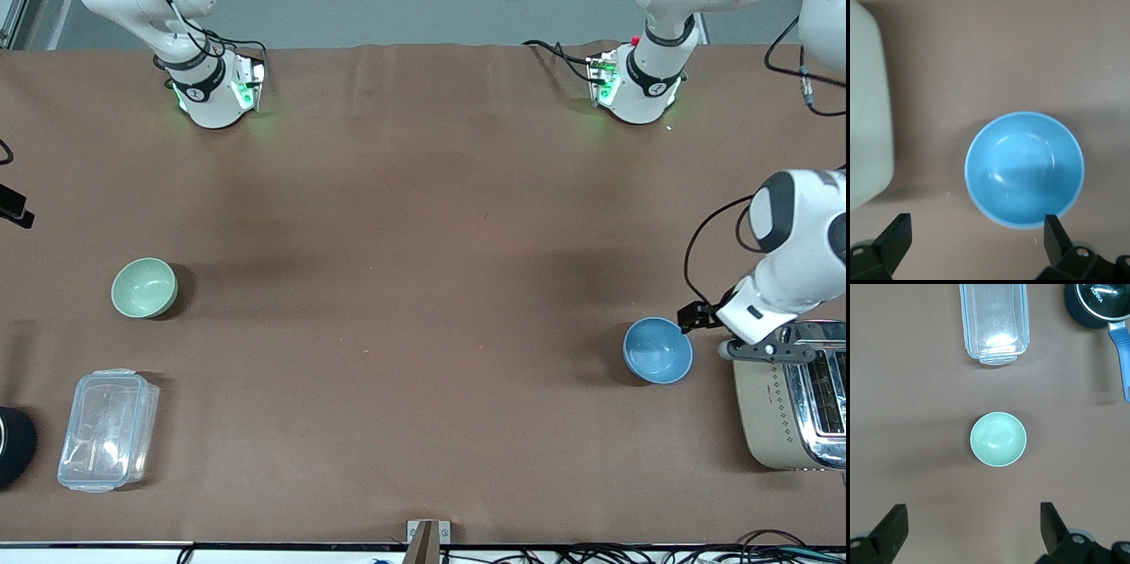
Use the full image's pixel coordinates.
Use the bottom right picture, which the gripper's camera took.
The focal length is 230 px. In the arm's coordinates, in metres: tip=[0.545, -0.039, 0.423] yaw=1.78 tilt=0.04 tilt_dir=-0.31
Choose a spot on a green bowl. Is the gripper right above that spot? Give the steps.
Green bowl: pixel (999, 439)
Going straight down, the gripper lands at: (986, 423)
Gap right in the picture ≈ 0.031 m
Gap up in the picture ≈ -0.045 m
Picture right, in the arm's axes = (cos(yaw), sin(yaw)) = (cos(1.78), sin(1.78)) = (-0.208, 0.978)
Picture up, in the arm's axes = (-sin(yaw), cos(yaw)) = (-0.978, -0.208)
Move = gap right · picture right + gap up · picture up = 0.031 · (-0.208, 0.978) + (-0.045) · (-0.978, -0.208) = (0.038, 0.040) m
New position = tip + move = (0.545, -0.039) + (0.038, 0.040) = (0.583, 0.001) m
Distance to move = √(0.038² + 0.040²) = 0.055 m
Lined up (within 0.02 m)? 0.055 ≥ 0.02, so no
